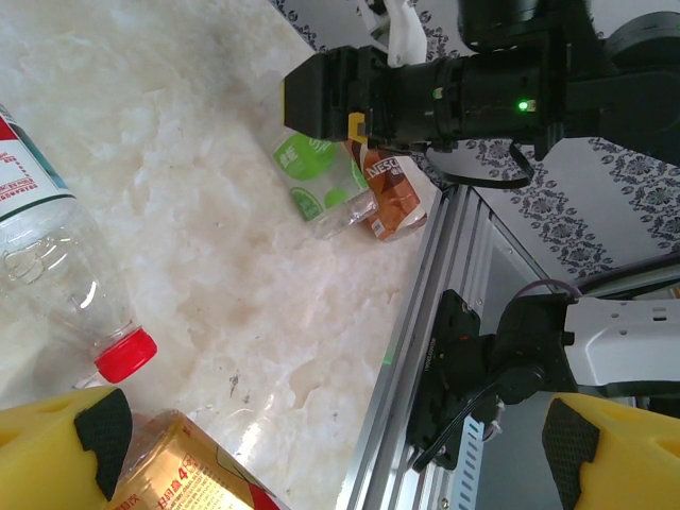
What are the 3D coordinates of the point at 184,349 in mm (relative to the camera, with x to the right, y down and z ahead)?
(-106, 65, 299)

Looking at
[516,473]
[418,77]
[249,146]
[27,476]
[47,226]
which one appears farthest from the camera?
[516,473]

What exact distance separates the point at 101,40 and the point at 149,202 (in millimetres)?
141

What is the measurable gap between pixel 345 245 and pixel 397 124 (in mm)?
166

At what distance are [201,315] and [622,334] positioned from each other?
0.327 m

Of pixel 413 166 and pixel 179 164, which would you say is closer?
pixel 179 164

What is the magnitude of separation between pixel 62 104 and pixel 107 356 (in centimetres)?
19.1

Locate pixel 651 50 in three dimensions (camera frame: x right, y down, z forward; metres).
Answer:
(0.159, -0.104, 0.206)

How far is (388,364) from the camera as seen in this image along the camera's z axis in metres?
0.423

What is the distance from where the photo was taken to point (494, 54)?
24.8 cm

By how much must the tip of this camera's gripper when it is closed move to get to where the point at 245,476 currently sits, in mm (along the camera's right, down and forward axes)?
(-52, 94, 150)

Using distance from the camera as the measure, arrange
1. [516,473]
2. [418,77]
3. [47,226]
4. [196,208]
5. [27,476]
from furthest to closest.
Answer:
[516,473] > [196,208] > [418,77] > [47,226] > [27,476]

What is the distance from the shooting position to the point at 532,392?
0.367 meters

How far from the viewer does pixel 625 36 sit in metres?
0.223

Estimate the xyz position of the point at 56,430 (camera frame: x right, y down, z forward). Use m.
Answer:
(-0.048, 0.030, 0.071)

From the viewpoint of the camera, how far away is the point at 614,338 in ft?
1.067

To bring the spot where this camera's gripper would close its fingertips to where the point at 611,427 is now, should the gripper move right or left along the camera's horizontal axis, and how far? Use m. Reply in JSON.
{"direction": "right", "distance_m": 0.049}

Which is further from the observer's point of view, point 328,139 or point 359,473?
point 359,473

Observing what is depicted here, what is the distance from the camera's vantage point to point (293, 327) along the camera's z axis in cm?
36.4

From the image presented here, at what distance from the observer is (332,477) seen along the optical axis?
34.1 cm

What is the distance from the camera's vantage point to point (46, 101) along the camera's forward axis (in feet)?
0.954

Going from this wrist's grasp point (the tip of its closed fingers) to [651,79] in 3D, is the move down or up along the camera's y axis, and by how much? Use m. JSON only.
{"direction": "up", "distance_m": 0.122}

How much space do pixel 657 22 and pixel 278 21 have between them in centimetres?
38.5

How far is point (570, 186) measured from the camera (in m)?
0.604

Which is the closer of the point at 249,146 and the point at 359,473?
the point at 359,473

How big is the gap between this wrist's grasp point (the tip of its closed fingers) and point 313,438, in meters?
0.273

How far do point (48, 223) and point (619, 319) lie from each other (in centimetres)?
41.0
